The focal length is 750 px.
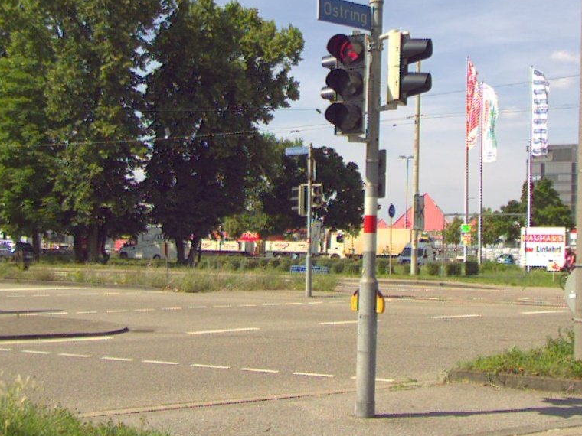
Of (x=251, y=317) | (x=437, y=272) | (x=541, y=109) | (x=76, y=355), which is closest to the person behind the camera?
(x=76, y=355)

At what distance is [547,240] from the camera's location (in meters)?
41.9

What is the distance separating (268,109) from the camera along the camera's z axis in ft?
166

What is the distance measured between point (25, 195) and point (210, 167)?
12.6m

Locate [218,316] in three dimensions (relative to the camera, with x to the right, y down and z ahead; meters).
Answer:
(-1.47, 1.89, 15.03)

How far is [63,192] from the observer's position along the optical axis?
46974 millimetres

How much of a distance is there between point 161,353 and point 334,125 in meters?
4.83

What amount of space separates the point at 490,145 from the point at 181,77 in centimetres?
2028

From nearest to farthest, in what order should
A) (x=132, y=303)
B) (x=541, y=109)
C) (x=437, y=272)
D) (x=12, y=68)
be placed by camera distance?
(x=132, y=303), (x=437, y=272), (x=541, y=109), (x=12, y=68)

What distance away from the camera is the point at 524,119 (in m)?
45.8

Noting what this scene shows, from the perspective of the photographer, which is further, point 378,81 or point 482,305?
point 482,305

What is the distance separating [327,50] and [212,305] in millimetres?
11393

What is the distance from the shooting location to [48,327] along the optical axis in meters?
12.4

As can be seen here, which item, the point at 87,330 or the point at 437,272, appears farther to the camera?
the point at 437,272

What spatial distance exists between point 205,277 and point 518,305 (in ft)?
32.8

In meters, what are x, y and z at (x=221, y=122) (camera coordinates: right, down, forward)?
(-4.58, -5.98, 48.61)

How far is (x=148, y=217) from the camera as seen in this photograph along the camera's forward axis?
176ft

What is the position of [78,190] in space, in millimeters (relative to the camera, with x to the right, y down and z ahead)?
(-12859, -1614, 44445)

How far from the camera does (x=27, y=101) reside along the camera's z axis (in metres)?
48.9

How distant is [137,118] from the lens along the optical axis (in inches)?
2088

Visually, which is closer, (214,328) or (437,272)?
(214,328)

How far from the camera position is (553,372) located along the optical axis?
7904 mm

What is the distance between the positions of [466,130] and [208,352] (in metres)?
35.8
